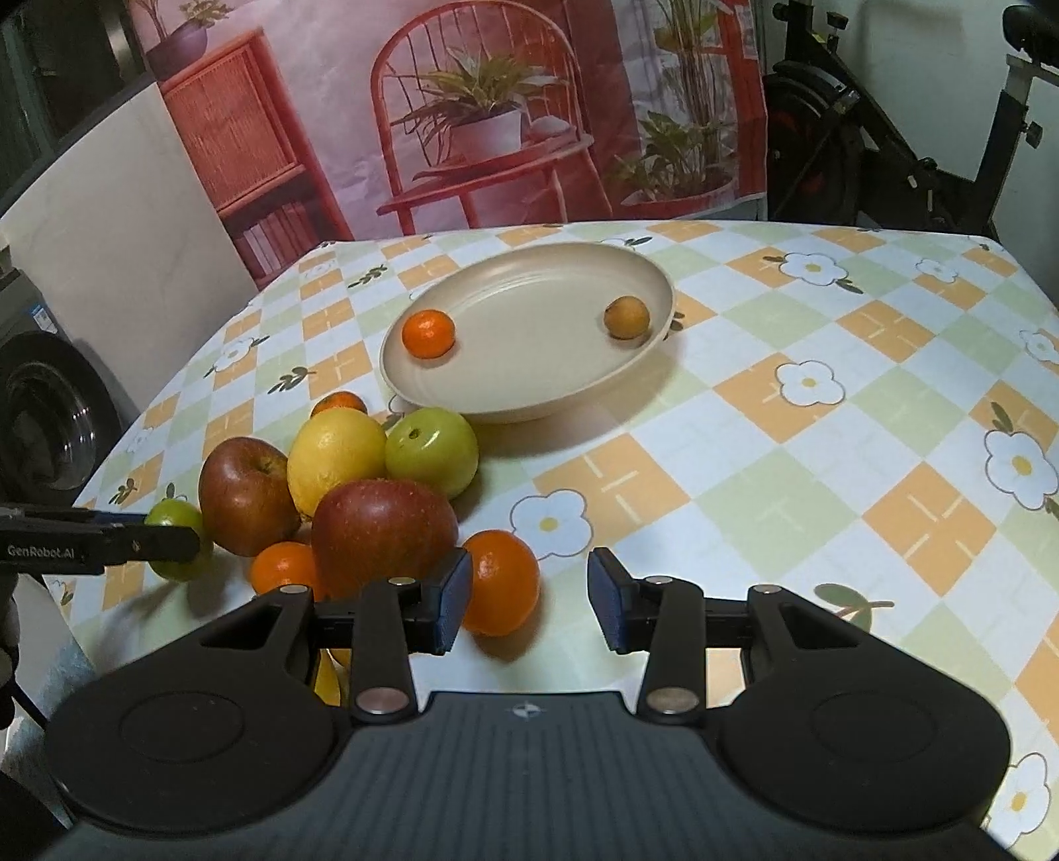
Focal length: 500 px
> Suppose a depth sensor's output is colored so far things are bright and near things are dark. Which of the small brownish fruit at [626, 318] or the orange at [500, 583] shows up darker?
the orange
> If a ripple spread out evenly in all directions from the camera, which object would it pass first, the small brownish fruit at [626, 318] or the orange at [500, 583]?
the orange
